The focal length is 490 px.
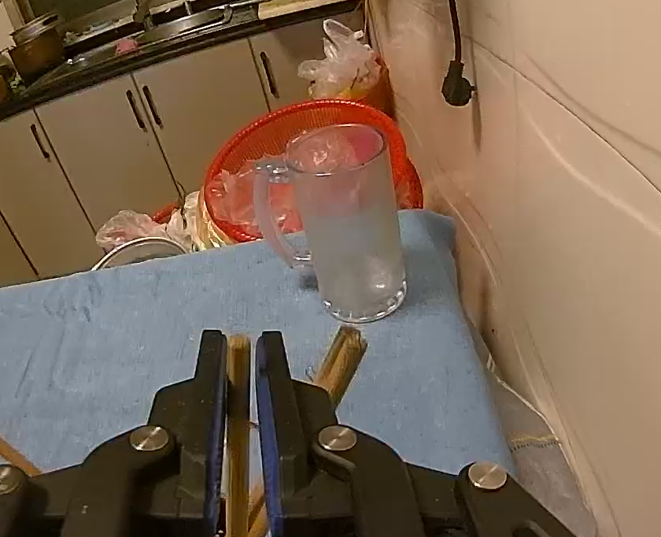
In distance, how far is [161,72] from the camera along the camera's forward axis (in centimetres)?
125.0

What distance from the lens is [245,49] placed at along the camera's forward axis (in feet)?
4.055

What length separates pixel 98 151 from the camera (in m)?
1.383

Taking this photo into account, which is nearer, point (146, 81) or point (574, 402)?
point (574, 402)

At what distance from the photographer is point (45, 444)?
0.349 meters

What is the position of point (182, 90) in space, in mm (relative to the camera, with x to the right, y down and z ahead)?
(-419, -516, 1294)

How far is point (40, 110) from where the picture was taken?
1.265 metres

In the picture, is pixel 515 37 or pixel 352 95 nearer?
pixel 515 37

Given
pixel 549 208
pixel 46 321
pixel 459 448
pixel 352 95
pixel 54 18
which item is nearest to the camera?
pixel 459 448

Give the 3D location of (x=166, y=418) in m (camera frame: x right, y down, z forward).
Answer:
(-0.030, 0.030, 0.087)

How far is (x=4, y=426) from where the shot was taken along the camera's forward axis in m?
0.365

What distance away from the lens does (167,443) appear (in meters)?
0.076

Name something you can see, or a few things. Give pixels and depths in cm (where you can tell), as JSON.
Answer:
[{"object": "single chopstick", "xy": [238, 418]}, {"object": "frosted mug", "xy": [347, 229], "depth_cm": 36.6}]

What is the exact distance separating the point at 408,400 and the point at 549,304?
0.205 m

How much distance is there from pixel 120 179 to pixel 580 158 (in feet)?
4.745

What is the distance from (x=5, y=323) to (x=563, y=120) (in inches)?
24.36

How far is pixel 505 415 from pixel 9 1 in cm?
216.1

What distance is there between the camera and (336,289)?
0.412m
